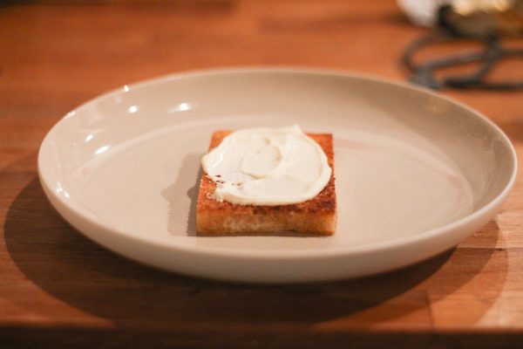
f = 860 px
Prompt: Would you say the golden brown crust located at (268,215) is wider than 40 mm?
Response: Yes.

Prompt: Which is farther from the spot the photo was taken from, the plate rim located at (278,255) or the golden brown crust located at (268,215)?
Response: The golden brown crust.

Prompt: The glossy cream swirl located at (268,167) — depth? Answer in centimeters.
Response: Approximately 43.8 cm.

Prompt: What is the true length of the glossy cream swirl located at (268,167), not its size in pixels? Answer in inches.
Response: Approximately 2.5 in.

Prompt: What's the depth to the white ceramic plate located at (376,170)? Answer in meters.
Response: Approximately 0.461 m.

